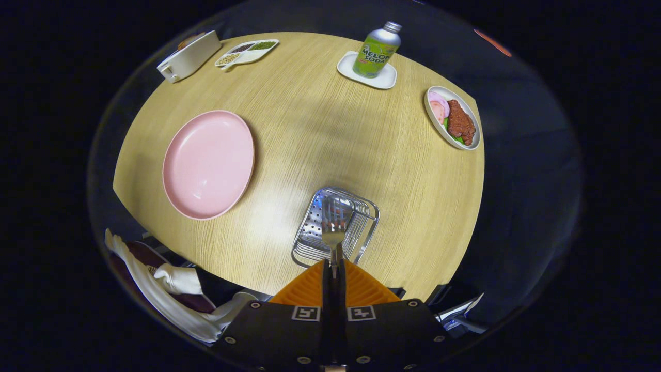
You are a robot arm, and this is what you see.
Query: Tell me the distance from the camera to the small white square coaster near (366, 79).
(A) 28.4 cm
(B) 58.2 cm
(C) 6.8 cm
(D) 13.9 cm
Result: (A) 28.4 cm
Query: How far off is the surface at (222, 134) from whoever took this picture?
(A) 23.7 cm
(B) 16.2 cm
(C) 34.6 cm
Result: (A) 23.7 cm
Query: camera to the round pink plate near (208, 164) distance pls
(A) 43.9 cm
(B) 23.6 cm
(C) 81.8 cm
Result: (B) 23.6 cm
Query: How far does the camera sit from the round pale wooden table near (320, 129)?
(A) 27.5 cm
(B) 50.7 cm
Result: (A) 27.5 cm
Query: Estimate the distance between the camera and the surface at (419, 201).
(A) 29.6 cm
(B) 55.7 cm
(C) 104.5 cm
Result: (A) 29.6 cm
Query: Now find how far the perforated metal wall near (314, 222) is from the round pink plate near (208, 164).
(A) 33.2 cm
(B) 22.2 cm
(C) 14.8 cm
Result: (B) 22.2 cm
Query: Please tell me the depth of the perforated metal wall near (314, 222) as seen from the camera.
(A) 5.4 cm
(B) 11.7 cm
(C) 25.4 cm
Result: (C) 25.4 cm
